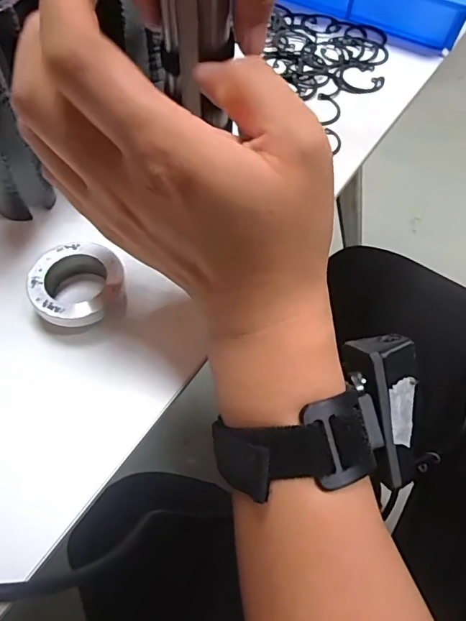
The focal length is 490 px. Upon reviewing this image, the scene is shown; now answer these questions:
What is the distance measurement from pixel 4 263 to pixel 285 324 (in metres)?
0.177

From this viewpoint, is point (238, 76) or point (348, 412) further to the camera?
point (348, 412)

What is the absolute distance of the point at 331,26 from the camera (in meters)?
0.423

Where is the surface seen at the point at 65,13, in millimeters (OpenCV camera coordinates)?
(-52, -92, 150)

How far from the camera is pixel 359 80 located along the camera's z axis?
0.387 m

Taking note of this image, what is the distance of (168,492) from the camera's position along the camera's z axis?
475 mm

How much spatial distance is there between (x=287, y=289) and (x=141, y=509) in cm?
33.6

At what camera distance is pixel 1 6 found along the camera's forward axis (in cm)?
24.0

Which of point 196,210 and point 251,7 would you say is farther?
point 251,7

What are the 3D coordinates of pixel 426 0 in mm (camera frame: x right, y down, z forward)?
(151, -243, 381)

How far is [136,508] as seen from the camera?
449mm

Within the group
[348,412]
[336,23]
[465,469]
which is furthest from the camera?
[336,23]

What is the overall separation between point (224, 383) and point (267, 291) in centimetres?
4.6

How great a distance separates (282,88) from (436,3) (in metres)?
0.294

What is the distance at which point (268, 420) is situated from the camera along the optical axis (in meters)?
0.197

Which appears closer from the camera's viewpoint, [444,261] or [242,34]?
[242,34]

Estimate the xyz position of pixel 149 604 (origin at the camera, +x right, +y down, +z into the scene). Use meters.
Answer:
(-0.073, 0.255, 0.422)

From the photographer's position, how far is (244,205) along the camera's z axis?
0.173 meters

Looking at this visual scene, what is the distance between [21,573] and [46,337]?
112 mm

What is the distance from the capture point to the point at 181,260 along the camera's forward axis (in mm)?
197

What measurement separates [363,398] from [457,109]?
1525mm

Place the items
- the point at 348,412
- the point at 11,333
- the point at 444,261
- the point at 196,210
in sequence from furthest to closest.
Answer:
the point at 444,261 > the point at 11,333 > the point at 348,412 > the point at 196,210

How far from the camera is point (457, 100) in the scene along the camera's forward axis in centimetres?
146.3
